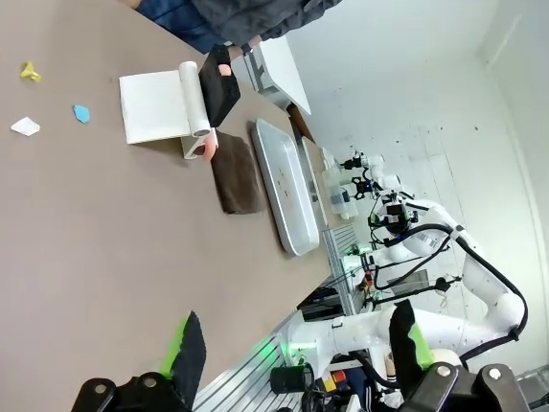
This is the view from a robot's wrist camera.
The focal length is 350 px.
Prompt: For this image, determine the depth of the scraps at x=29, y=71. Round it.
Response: 28 cm

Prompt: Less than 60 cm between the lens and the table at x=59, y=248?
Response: yes

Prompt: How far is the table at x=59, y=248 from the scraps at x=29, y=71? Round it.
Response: 19 cm

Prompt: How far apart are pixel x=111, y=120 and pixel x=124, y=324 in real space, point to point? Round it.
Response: 25 cm

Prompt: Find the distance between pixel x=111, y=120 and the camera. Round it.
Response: 40 cm

